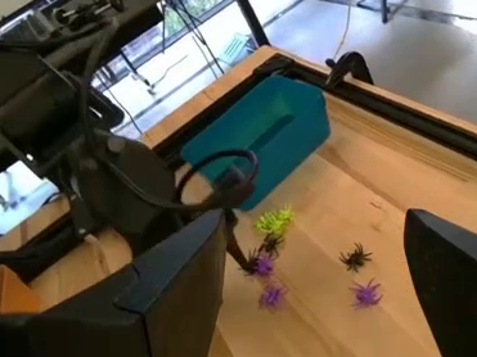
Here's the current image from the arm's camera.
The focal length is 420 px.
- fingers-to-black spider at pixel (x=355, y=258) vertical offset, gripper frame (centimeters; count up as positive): -19.1
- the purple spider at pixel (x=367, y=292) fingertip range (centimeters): 31.1
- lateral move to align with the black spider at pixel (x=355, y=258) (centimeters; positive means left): -6.3
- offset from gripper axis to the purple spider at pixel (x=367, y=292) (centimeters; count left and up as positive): [-6.9, -20.3]
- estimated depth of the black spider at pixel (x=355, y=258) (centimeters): 42.2
